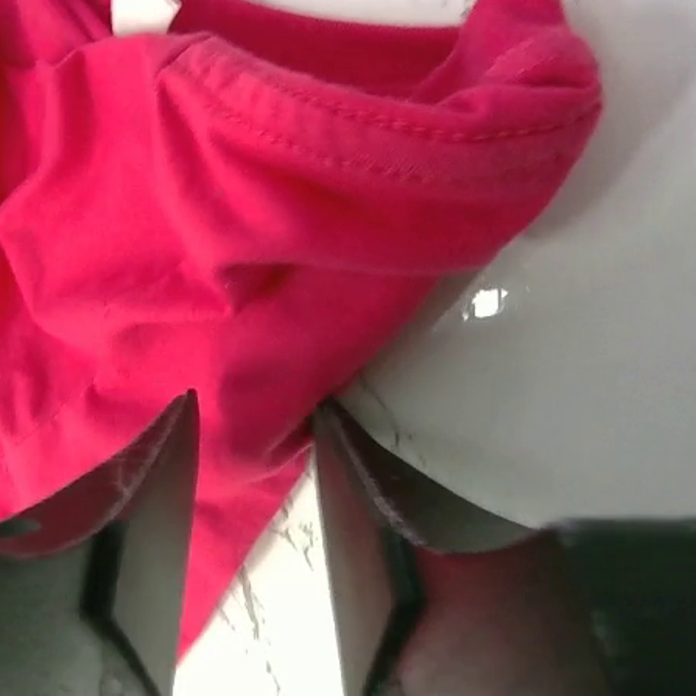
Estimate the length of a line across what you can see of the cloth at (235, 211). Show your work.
True span ≈ 16.1 cm
Edge pixels: (220, 595), (244, 2)
Apparent span = √((244 - 220)² + (595 - 2)²) = 593 px
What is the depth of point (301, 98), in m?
0.098
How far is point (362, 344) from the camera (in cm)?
12.6
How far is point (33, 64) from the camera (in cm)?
18.6
